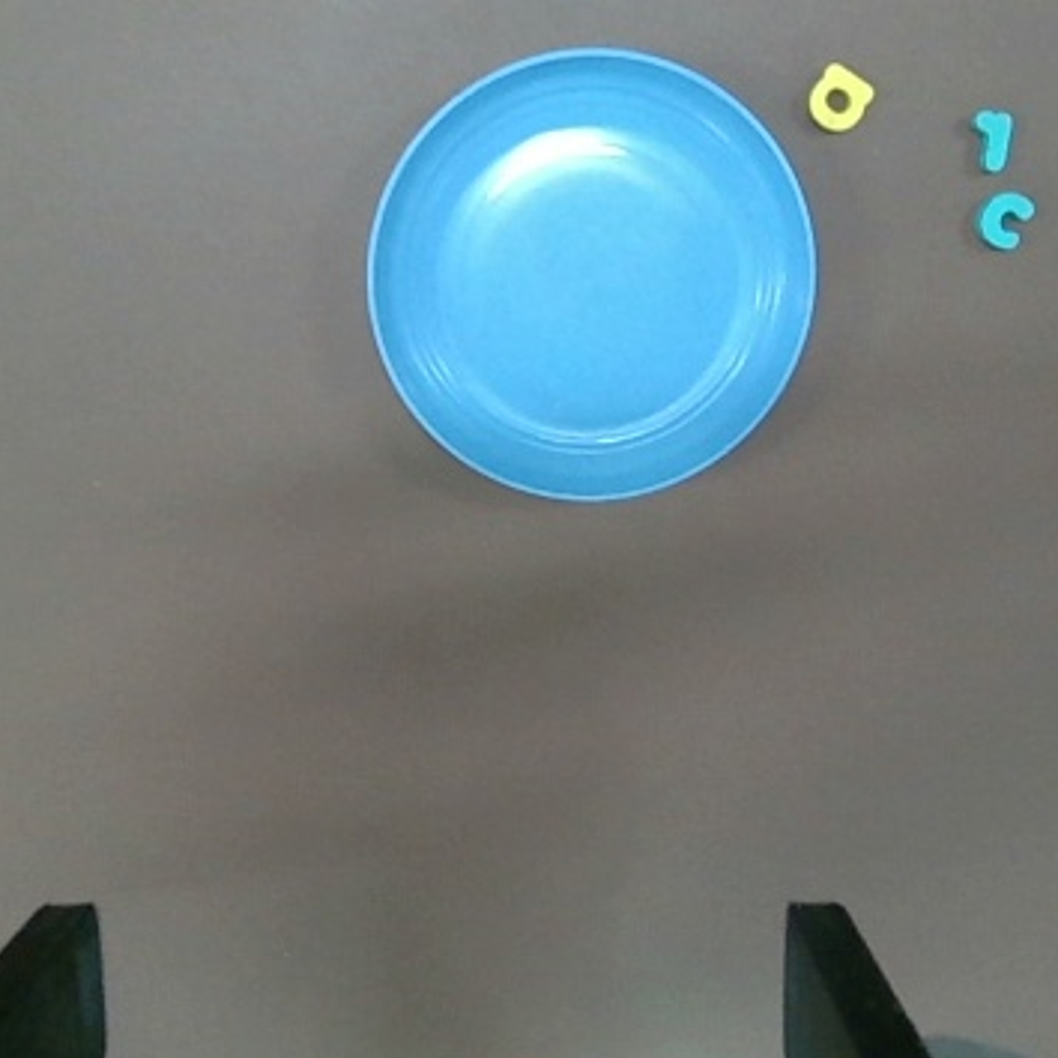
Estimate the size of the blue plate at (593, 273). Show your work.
Real size ≈ 19.8 cm
Edge pixels: (430, 436), (751, 115)
Size in the image = √((751 - 430)² + (436 - 115)²) = 454 px
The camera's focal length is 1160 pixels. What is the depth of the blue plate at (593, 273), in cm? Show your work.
Depth = focal length · real size / size in the image = 1160 · 19.8 / 454 = 50.6 cm
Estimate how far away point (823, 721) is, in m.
0.596
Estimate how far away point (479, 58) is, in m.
0.509
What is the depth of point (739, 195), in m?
0.515
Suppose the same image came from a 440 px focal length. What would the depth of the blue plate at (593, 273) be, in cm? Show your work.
Depth = focal length · real size / size in the image = 440 · 19.8 / 454 = 19.2 cm
